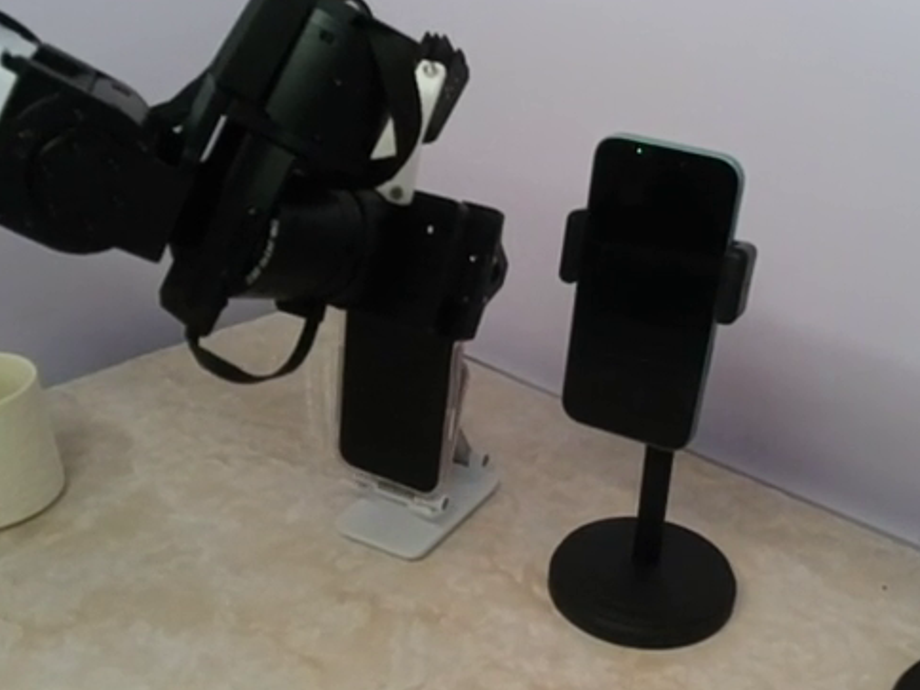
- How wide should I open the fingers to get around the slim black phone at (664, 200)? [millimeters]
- I'd estimate 67 millimetres.
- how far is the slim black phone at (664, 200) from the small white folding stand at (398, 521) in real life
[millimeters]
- Approximately 291 millimetres.
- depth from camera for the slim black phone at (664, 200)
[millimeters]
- The camera is 430 millimetres from the slim black phone at (664, 200).
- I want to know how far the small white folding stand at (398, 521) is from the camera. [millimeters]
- The small white folding stand at (398, 521) sits about 616 millimetres away.
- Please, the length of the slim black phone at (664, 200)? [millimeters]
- 143 millimetres end to end.
